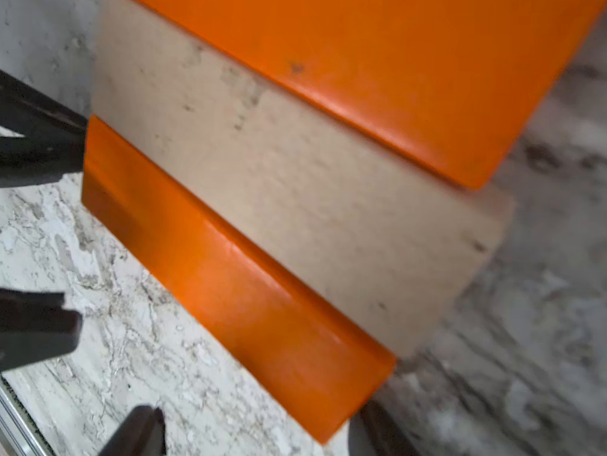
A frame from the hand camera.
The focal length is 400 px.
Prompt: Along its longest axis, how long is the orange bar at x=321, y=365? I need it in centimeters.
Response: Looks like 8.4 cm.

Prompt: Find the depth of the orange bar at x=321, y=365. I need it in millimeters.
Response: Maybe 77 mm.

